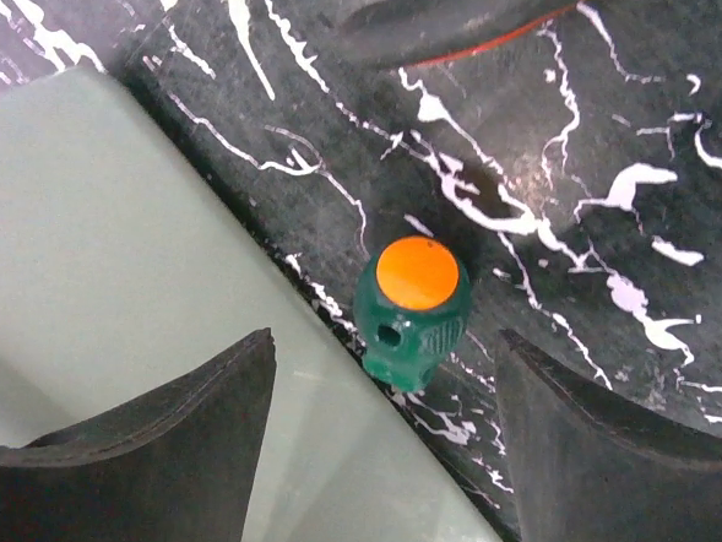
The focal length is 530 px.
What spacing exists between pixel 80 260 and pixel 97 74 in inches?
2.49

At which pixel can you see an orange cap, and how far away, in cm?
[412, 301], 13.6 cm

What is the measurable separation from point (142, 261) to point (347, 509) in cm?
11.5

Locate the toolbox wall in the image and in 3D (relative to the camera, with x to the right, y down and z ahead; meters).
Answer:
(52, 242), at (-0.083, -0.008, 0.147)

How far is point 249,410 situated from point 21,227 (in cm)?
8.0

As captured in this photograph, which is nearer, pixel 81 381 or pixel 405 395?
pixel 81 381

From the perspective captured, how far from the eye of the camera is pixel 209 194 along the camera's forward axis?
189mm

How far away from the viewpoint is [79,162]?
158 millimetres

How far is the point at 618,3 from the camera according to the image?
93mm

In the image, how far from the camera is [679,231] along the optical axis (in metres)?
0.116

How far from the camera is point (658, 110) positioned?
10.2cm

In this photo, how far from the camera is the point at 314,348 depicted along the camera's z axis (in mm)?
205

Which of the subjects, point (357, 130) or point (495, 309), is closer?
point (357, 130)

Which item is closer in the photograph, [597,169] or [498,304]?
[597,169]

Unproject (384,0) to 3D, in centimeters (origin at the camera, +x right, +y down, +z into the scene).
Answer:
(0.5, -5.4, 10.6)

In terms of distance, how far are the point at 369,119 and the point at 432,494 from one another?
6.74 inches

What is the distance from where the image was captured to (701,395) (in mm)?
145

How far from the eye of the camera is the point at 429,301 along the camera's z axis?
13.6cm

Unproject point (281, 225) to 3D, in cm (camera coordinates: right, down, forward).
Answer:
(-2.9, -1.7, 19.6)
